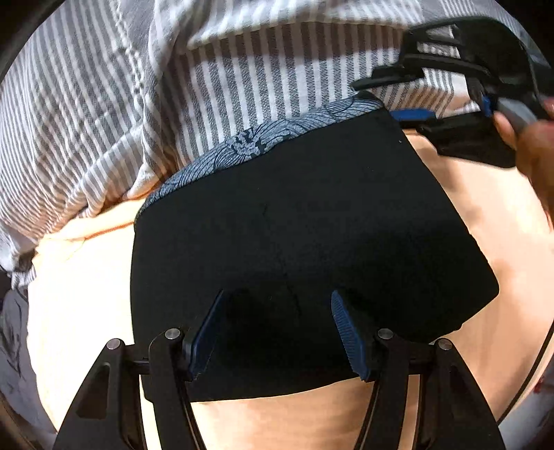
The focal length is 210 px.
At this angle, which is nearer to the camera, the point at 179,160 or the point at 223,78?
the point at 223,78

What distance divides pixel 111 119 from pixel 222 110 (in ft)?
0.444

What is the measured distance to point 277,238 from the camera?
0.134m

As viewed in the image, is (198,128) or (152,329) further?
(198,128)

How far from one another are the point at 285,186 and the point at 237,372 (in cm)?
12.8

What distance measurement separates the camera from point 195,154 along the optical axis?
0.664 feet

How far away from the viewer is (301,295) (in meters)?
0.118

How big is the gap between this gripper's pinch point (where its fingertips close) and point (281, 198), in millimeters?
61

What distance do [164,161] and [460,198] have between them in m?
0.310

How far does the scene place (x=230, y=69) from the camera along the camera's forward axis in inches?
5.68

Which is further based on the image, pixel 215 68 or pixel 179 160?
pixel 179 160

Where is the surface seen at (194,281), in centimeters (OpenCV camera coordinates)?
(-5.6, 3.1, 13.3)

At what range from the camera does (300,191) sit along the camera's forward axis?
0.144 meters

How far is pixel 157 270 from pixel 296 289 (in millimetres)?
105

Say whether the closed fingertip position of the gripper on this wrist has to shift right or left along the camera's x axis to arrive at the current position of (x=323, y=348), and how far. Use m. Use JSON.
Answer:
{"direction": "right", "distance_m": 0.025}

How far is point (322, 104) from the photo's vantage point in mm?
174

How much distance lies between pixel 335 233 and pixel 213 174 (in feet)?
0.359

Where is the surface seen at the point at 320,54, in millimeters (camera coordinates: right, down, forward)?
(37, -161, 136)

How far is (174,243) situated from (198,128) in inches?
4.74

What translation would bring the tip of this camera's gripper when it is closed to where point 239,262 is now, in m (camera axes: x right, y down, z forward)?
(-0.025, -0.018, 0.002)

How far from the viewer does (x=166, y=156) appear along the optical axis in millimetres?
196

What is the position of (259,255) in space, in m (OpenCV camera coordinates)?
(-0.011, 0.013, 0.132)

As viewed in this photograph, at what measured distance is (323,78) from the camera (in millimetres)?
156

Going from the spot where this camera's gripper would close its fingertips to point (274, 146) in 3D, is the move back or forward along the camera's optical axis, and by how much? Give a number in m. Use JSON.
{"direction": "forward", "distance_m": 0.036}

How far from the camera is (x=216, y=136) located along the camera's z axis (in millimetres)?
192
